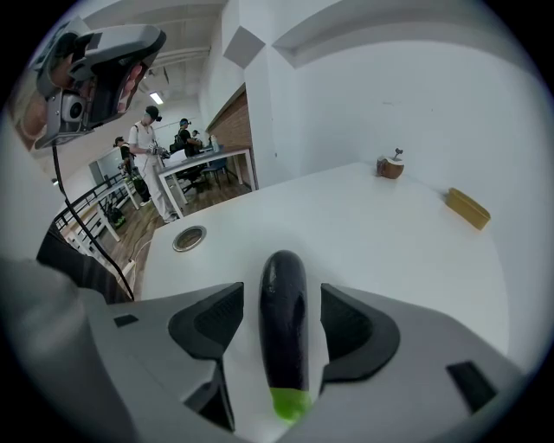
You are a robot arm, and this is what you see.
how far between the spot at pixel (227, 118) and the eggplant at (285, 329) 305.5 cm
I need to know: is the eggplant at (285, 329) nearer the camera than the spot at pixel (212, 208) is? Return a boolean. true
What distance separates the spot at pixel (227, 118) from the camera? 207.2 cm
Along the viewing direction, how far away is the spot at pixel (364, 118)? 44.0 cm
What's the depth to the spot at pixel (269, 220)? 24.3 cm
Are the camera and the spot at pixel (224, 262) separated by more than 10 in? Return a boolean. false
